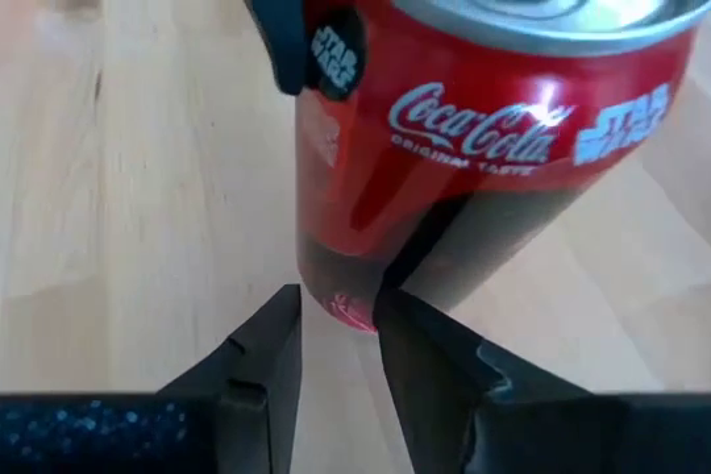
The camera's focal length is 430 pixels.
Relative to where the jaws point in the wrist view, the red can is 53 mm up.
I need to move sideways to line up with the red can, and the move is 13 mm to the right.
